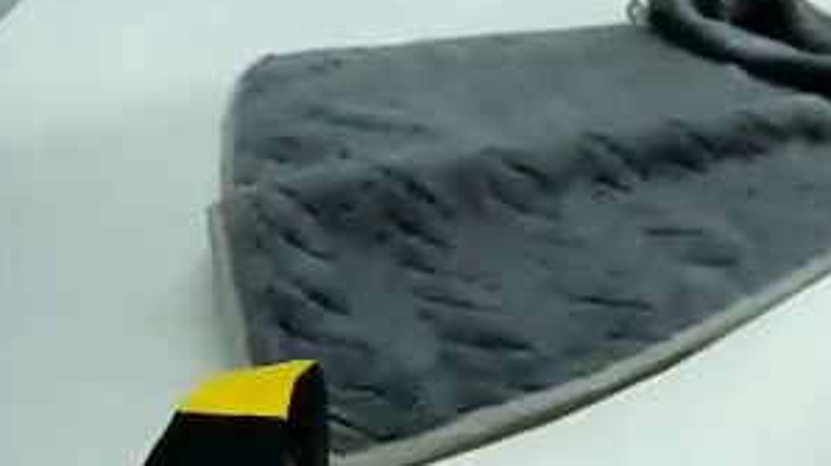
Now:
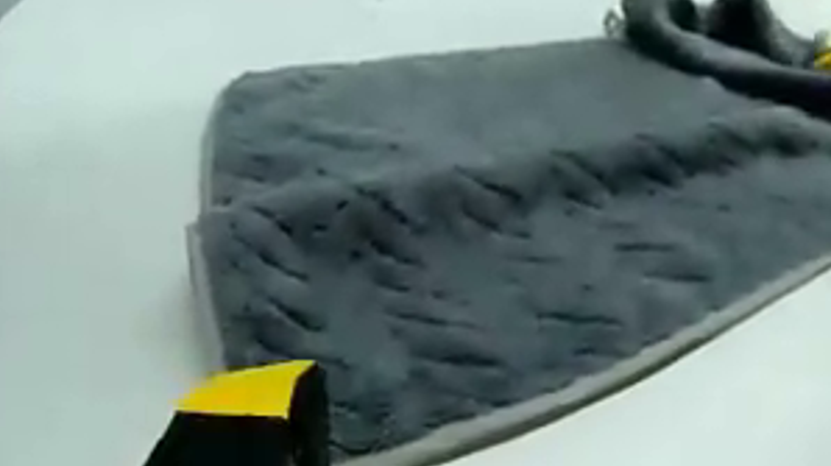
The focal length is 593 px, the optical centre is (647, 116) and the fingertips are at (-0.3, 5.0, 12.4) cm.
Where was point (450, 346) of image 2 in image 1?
[480, 329]
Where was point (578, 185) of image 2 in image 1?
[608, 169]
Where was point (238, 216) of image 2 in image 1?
[261, 196]
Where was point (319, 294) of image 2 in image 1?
[344, 275]
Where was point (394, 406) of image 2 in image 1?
[423, 390]
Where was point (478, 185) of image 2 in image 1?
[507, 167]
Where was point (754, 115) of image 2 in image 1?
[780, 103]
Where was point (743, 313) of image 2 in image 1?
[773, 300]
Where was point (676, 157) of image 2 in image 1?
[705, 143]
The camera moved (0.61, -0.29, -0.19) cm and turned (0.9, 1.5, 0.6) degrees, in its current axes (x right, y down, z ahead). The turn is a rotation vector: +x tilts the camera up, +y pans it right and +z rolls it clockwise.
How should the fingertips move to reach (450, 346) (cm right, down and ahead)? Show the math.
Same point in image 1: (480, 329)
Lens distortion: too large to triangulate
Depth by eye ≈ 17.4 cm
Right of the camera ≈ -6.3 cm
Down from the camera ≈ 7.4 cm
Offset = (right, down, depth) - fingertips = (-6.3, 7.4, 17.4) - (-0.3, 5.0, 12.4) = (-6.0, 2.4, 5.0) cm
Between the fingers? no
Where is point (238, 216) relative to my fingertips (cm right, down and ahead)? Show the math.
Same point in image 1: (261, 196)
Lens distortion: too large to triangulate
Depth by eye ≈ 17.5 cm
Right of the camera ≈ -14.8 cm
Down from the camera ≈ 3.6 cm
Offset = (right, down, depth) - fingertips = (-14.8, 3.6, 17.5) - (-0.3, 5.0, 12.4) = (-14.5, -1.4, 5.1) cm
Between the fingers? no
